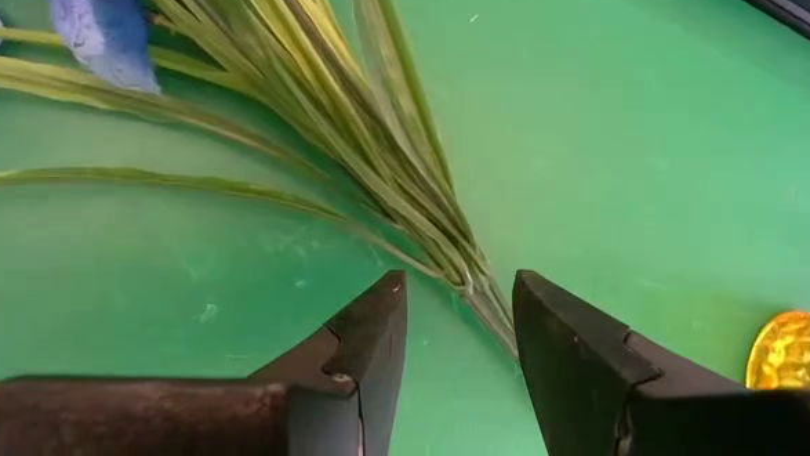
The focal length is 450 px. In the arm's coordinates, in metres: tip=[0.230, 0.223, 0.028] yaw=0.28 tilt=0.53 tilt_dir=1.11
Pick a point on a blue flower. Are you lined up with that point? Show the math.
Blue flower: pixel (100, 20)
Going straight down, the gripper lands at: (393, 274)
Offset right in the picture ≈ -0.081 m
Offset up in the picture ≈ 0.066 m
Picture right, in the arm's axes = (cos(yaw), sin(yaw)) = (cos(0.28), sin(0.28)) = (0.961, 0.276)
Picture up, in the arm's axes = (-sin(yaw), cos(yaw)) = (-0.276, 0.961)
Move = offset right * picture right + offset up * picture up = -0.081 * (0.961, 0.276) + 0.066 * (-0.276, 0.961) = (-0.096, 0.041) m
New position = tip + move = (0.230, 0.223) + (-0.096, 0.041) = (0.134, 0.264) m
Distance to move = sqrt((-0.096)^2 + 0.041^2) = 0.104 m
Lined up (within 0.02 m)? 0.104 >= 0.02, so no
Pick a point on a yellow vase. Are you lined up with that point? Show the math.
Yellow vase: pixel (795, 359)
Going straight down, the gripper lands at: (393, 274)
Offset right in the picture ≈ 0.169 m
Offset up in the picture ≈ -0.040 m
Picture right, in the arm's axes = (cos(yaw), sin(yaw)) = (cos(0.28), sin(0.28)) = (0.961, 0.276)
Picture up, in the arm's axes = (-sin(yaw), cos(yaw)) = (-0.276, 0.961)
Move = offset right * picture right + offset up * picture up = 0.169 * (0.961, 0.276) + (-0.040) * (-0.276, 0.961) = (0.173, 0.008) m
New position = tip + move = (0.230, 0.223) + (0.173, 0.008) = (0.403, 0.231) m
Distance to move = sqrt(0.173^2 + 0.008^2) = 0.173 m
Lined up (within 0.02 m)? 0.173 >= 0.02, so no
